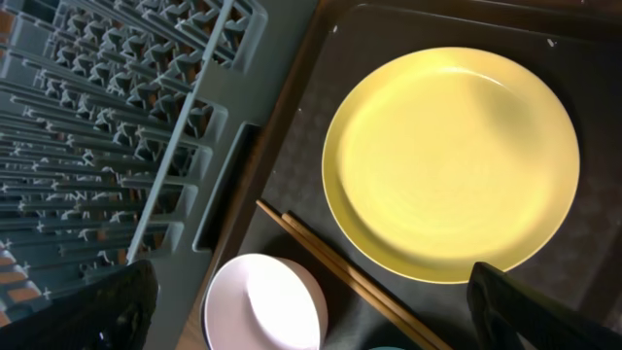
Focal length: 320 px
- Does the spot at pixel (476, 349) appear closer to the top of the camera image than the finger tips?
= no
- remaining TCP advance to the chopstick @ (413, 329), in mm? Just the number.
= 110
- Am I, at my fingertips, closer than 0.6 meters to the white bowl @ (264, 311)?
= yes
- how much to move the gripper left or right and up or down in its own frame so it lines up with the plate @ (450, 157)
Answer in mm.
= right: 116 and down: 24
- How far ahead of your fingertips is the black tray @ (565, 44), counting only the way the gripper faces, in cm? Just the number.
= 18.3
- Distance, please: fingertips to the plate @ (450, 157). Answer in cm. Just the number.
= 20.8
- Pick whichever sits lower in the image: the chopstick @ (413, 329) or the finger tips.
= the chopstick @ (413, 329)
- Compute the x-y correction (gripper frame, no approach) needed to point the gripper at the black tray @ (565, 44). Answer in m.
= right: 0.192 and up: 0.062
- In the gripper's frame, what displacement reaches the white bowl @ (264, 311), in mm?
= left: 45, down: 190 and forward: 161
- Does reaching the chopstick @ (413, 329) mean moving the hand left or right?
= right
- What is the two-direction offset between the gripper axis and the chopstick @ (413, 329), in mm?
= right: 86 and down: 152
